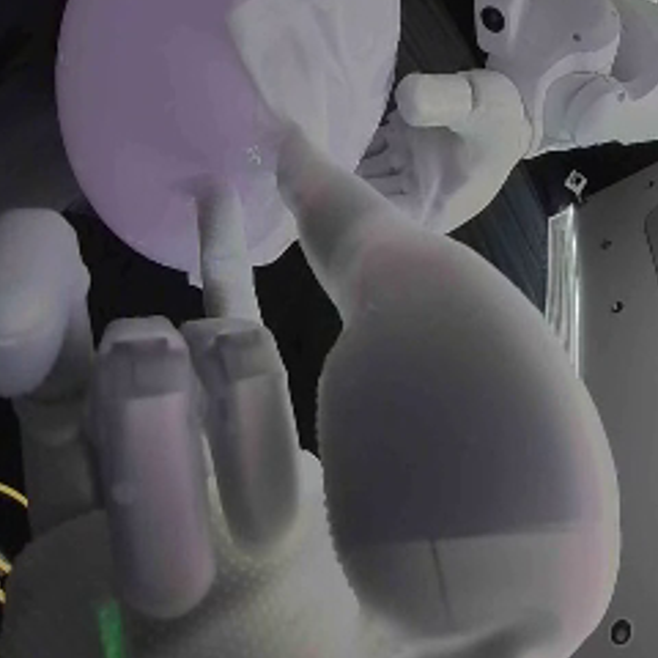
Compute the norm of the vector from the point at (508, 220) to the point at (39, 141). (in cm) Leave out the unit.
223
What's the distance from my viewpoint to the point at (593, 371), in cm? Leave out the unit.
165
What distance separates the point at (552, 102) from the camera, in cm? Leave out the unit.
22
Is the camera more than 5.9 centimeters away from the point at (9, 61)?
yep
how far away is the point at (39, 141) from the camera in this shot
(in cm) Leave out the unit.
19
Does the point at (508, 220) lie beyond 300 centimeters of the camera?
nope
